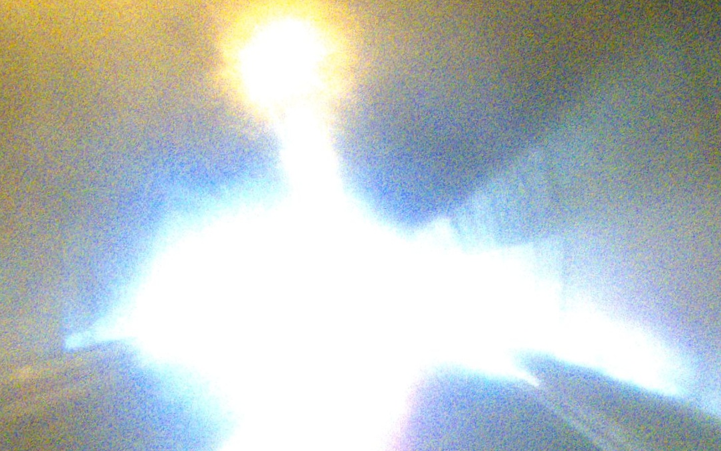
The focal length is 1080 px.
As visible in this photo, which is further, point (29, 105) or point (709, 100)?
point (29, 105)

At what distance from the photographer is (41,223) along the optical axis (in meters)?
21.0

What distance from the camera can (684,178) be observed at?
14073mm

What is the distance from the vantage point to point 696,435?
34.2 feet

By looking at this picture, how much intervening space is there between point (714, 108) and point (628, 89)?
2.99 metres

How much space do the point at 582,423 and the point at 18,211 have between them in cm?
1169

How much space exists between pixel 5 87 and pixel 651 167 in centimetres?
1008

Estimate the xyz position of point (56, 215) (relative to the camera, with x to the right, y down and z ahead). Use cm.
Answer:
(-603, -19, 2207)

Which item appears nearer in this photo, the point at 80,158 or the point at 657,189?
the point at 657,189

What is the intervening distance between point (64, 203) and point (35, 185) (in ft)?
8.49

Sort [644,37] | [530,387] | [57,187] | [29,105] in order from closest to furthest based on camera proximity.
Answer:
[644,37], [530,387], [29,105], [57,187]

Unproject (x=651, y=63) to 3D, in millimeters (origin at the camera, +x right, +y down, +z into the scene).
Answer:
(3765, -1989, 13847)

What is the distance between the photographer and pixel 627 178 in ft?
54.9

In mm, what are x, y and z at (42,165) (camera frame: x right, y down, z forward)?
(-5855, -1038, 20523)

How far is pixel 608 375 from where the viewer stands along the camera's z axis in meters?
17.3

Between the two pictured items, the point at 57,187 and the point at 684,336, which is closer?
the point at 684,336

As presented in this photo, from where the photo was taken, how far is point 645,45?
45.3 ft

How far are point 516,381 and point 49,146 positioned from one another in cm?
938

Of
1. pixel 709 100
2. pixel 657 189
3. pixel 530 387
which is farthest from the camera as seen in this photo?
pixel 530 387

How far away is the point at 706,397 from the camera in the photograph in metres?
11.9

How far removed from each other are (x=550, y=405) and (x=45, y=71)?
9.86 metres

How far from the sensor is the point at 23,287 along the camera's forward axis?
1989 cm

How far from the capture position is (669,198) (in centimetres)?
1447
